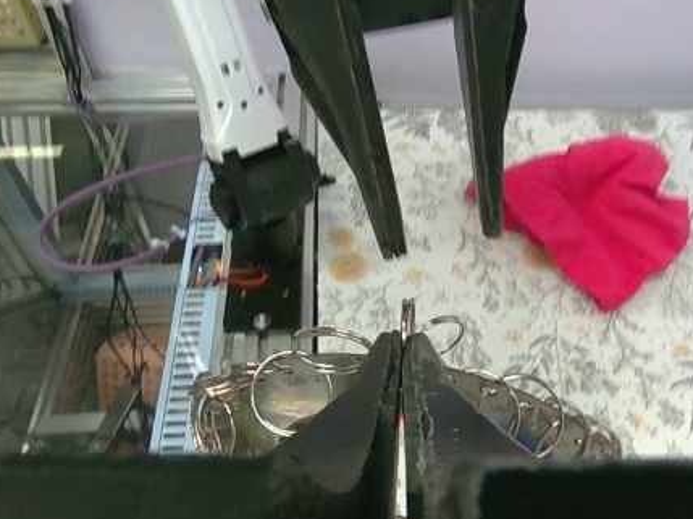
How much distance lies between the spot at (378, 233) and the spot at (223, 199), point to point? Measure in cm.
~39.1 cm

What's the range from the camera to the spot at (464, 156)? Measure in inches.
Depth: 29.4 in.

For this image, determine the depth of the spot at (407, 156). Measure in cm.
It's roughly 74.7 cm from the lens.

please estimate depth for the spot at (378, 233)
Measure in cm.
17.2 cm.

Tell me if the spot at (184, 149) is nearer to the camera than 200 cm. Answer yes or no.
yes

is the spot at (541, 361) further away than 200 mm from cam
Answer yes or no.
yes

